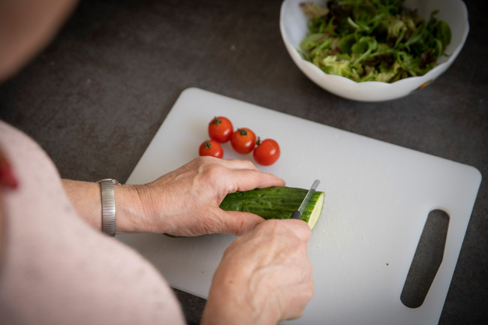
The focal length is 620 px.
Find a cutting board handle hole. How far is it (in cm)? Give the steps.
Position in the image: (426, 259)
Opposite edges: (410, 307), (442, 210)
Apparent span = √((442 - 410)² + (307 - 210)²) = 102 px
True span ≈ 11.3 cm
Depth = focal length × true span / apparent span = 620 × 11.3 / 102 = 68.7 cm
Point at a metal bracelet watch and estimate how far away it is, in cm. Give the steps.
Position in the image: (108, 206)
Opposite edges: (107, 179), (109, 235)
Apparent span = √((109 - 107)² + (235 - 179)²) = 56 px
True span ≈ 5.6 cm
Depth = focal length × true span / apparent span = 620 × 5.6 / 56 = 62.0 cm
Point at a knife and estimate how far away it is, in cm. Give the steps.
Position in the image: (305, 201)
Opposite edges: (294, 218), (318, 180)
Apparent span = √((318 - 294)² + (218 - 180)²) = 45 px
True span ≈ 4.6 cm
Depth = focal length × true span / apparent span = 620 × 4.6 / 45 = 63.4 cm
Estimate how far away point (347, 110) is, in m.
0.812
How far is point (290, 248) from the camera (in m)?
0.550
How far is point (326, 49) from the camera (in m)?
0.786
